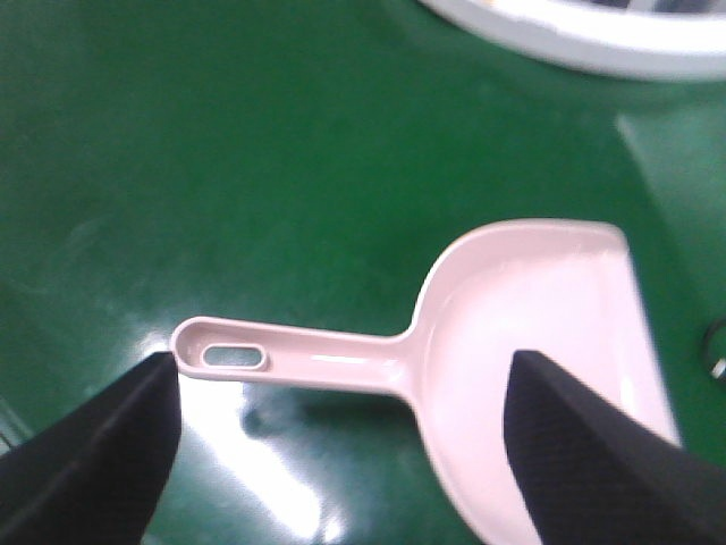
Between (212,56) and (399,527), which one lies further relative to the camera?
(212,56)

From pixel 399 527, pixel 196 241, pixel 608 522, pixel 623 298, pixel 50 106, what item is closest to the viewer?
pixel 608 522

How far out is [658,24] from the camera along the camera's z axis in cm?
47.5

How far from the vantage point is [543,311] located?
380mm

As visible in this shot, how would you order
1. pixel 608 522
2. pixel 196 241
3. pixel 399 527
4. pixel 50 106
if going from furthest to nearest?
pixel 50 106 → pixel 196 241 → pixel 399 527 → pixel 608 522

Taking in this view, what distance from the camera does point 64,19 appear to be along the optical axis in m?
0.535

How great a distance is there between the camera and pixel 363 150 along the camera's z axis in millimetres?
457

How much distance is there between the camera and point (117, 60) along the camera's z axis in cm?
50.7

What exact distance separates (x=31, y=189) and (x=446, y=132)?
331mm

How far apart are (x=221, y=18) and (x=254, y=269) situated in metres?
0.273

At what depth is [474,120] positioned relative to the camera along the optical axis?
470 millimetres

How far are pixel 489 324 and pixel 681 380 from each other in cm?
12.3

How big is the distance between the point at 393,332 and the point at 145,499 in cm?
29.0

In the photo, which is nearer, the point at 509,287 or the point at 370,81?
the point at 509,287

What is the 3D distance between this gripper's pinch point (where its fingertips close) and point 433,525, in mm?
245

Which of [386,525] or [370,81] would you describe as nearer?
[386,525]

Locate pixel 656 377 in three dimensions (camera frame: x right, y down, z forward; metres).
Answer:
(0.196, 0.082, 0.357)

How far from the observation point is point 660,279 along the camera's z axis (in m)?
0.395

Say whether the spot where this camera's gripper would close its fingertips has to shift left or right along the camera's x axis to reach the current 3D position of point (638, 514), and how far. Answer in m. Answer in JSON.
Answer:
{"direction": "right", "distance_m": 0.037}

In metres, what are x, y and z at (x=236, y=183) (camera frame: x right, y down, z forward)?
(-0.087, -0.050, 0.441)

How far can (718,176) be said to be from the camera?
439 mm

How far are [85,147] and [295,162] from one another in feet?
0.560

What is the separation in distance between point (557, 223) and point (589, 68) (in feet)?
0.626

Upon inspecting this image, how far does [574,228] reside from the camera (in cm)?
39.4

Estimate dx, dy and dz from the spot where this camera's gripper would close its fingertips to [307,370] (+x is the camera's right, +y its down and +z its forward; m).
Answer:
(-0.020, 0.033, 0.168)

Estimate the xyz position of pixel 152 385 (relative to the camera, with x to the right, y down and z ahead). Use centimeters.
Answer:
(-3.4, 2.4, 9.9)

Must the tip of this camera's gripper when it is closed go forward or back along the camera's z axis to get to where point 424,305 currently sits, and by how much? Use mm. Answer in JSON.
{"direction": "forward", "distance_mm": 208}
